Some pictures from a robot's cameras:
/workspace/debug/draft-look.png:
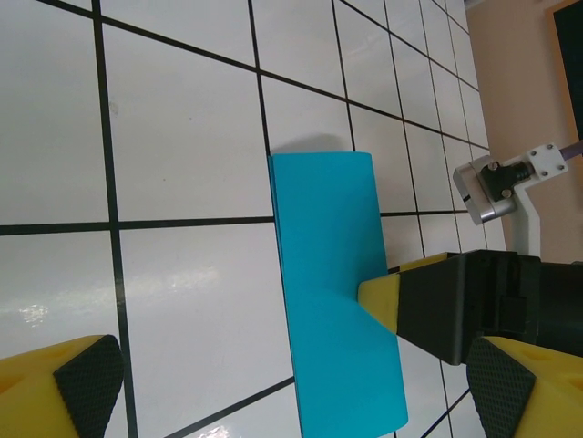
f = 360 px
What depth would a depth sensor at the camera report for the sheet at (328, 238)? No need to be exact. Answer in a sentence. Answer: The camera sees the sheet at (328, 238) at a depth of 246 mm.
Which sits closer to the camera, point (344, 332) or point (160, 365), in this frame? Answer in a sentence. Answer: Out of point (344, 332) and point (160, 365), closest to the camera is point (160, 365).
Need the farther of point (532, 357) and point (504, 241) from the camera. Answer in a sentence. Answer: Of point (532, 357) and point (504, 241), the one farther from the camera is point (504, 241).
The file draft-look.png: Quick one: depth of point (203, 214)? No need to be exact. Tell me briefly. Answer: The range from the camera to point (203, 214) is 195 mm.
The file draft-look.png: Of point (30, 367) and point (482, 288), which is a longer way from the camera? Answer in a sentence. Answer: Measured from the camera, the farther of point (30, 367) and point (482, 288) is point (482, 288).
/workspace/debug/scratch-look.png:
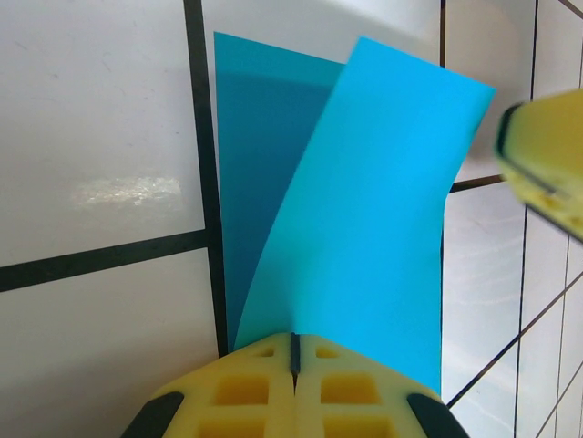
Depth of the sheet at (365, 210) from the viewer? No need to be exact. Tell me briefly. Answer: The sheet at (365, 210) is at a depth of 108 mm.
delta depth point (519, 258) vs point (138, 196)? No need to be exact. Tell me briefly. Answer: The extra depth of point (519, 258) over point (138, 196) is 141 mm.
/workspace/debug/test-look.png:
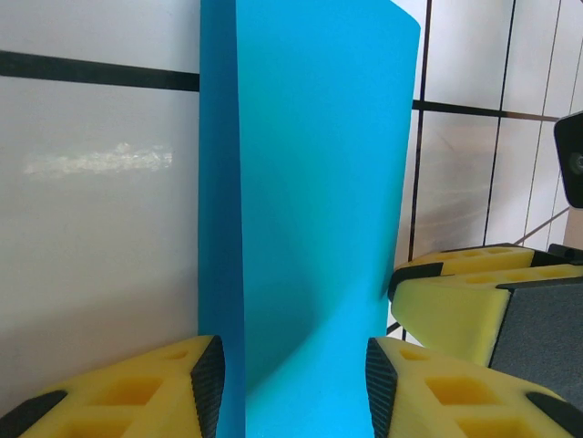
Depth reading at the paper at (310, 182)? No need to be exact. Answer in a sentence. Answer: Looking through the camera, the paper at (310, 182) is about 106 mm away.
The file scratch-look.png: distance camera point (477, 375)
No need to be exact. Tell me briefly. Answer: The camera is separated from point (477, 375) by 184 mm.
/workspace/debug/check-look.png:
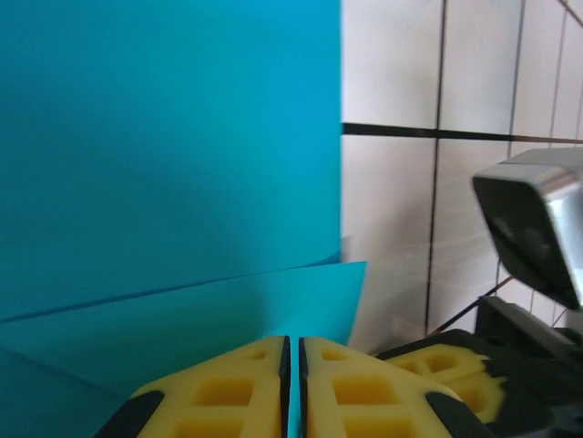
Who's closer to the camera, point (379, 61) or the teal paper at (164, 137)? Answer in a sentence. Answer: Of point (379, 61) and the teal paper at (164, 137), the shallower in depth is the teal paper at (164, 137).
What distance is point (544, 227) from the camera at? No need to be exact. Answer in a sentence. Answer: From the viewpoint of this photo, point (544, 227) is 100 mm away.
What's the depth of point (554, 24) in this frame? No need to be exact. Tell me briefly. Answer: Point (554, 24) sits 263 mm from the camera.
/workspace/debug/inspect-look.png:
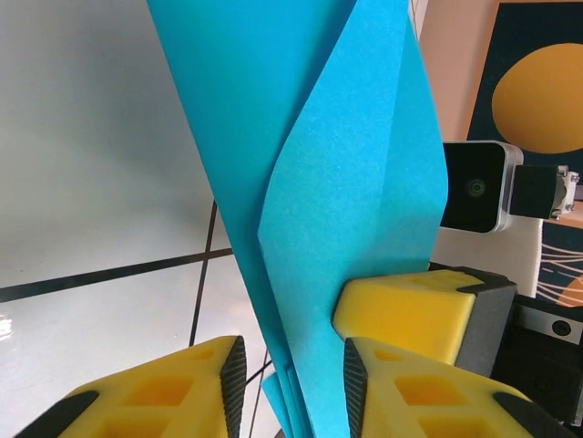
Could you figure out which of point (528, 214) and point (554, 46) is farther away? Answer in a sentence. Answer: In terms of distance to the camera, between point (528, 214) and point (554, 46) the larger belongs to point (554, 46).
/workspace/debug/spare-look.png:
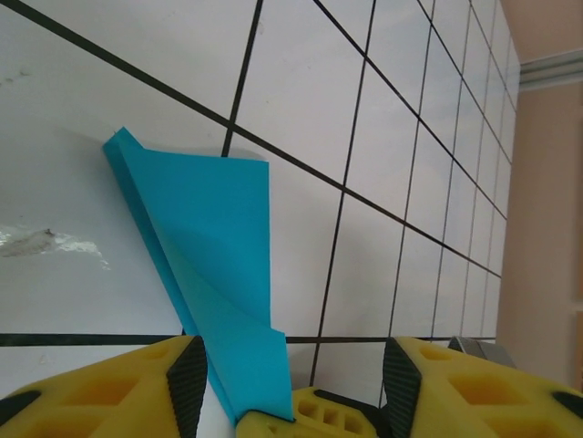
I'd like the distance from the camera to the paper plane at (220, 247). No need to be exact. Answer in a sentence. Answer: The paper plane at (220, 247) has a depth from the camera of 167 mm.
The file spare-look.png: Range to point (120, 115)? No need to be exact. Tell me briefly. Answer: The camera is separated from point (120, 115) by 134 mm.
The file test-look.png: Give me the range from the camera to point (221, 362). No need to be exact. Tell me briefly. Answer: Point (221, 362) appears at a camera distance of 94 mm.
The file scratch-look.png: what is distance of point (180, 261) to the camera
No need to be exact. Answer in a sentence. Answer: The estimated depth of point (180, 261) from the camera is 75 mm.
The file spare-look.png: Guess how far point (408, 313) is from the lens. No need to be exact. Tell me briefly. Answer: Point (408, 313) sits 329 mm from the camera.
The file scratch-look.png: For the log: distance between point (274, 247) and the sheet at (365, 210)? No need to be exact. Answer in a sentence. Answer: The real-world distance between point (274, 247) and the sheet at (365, 210) is approximately 34 mm.
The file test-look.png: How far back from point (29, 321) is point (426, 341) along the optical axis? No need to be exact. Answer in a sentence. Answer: From the viewpoint, point (426, 341) is farther than point (29, 321) by approximately 62 mm.
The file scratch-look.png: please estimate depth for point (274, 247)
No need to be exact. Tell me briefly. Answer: Looking through the camera, point (274, 247) is about 89 mm away.
